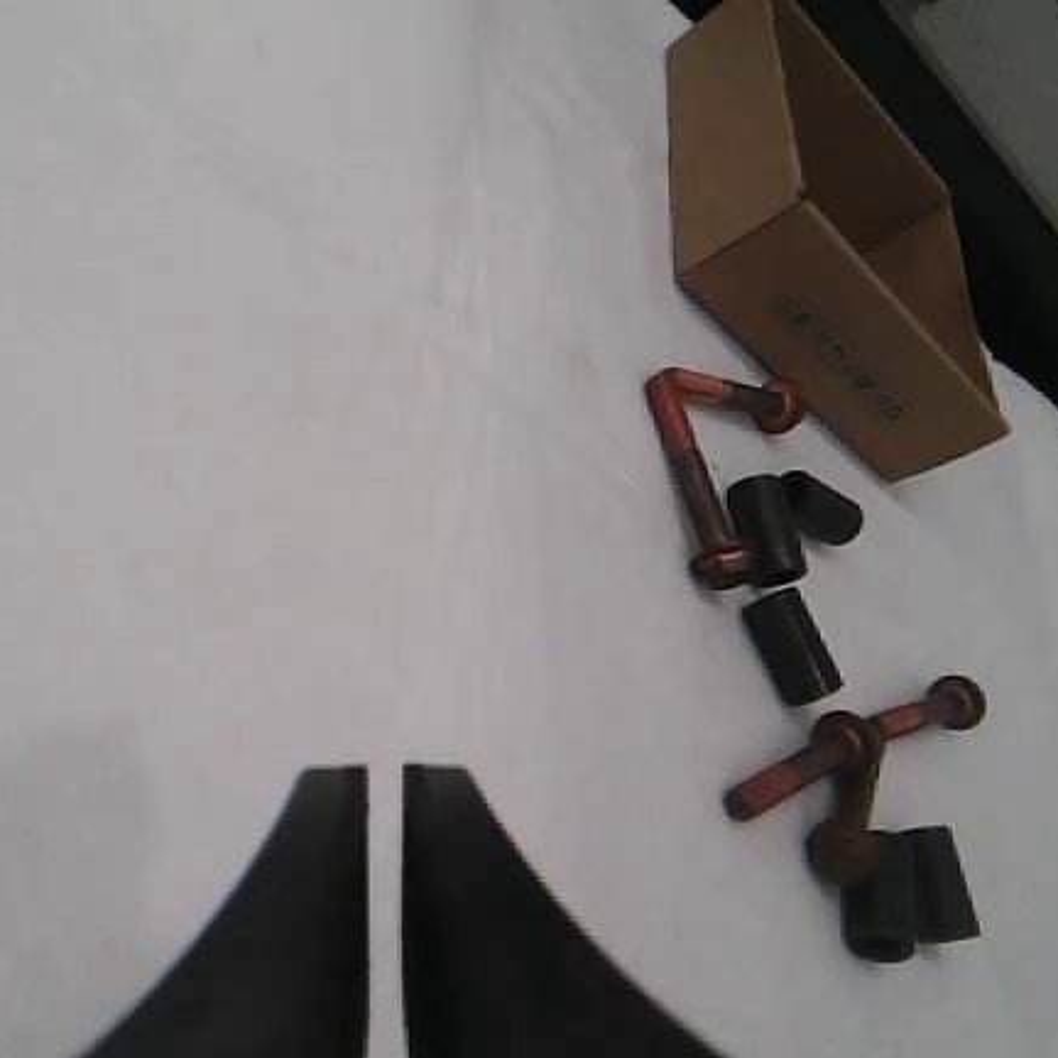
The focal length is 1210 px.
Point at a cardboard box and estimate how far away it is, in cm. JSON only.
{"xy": [814, 221], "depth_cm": 41.8}
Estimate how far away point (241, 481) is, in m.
0.263
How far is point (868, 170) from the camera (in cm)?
56.5
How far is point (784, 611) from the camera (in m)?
0.380
